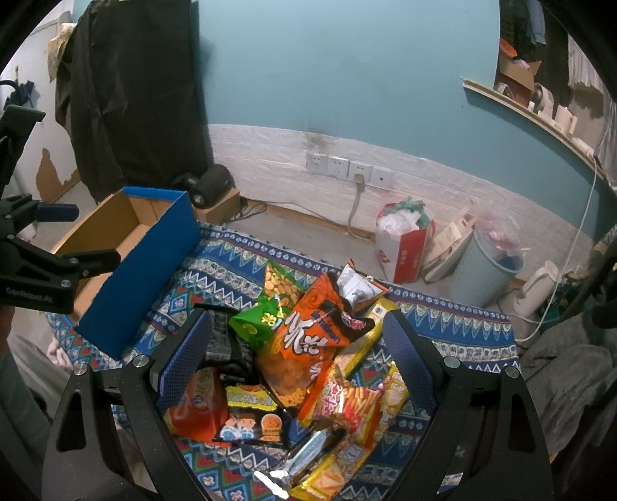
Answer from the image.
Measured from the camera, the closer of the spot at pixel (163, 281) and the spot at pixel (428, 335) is the spot at pixel (428, 335).
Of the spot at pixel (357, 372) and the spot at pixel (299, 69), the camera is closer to the spot at pixel (357, 372).
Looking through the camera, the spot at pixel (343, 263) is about 91.3 cm away.
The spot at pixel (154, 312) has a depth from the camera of 32.5 cm.
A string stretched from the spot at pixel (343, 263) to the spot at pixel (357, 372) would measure 63.8 cm.
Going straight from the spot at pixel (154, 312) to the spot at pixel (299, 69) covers 82.1 cm.
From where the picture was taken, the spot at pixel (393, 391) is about 24.4 cm away.
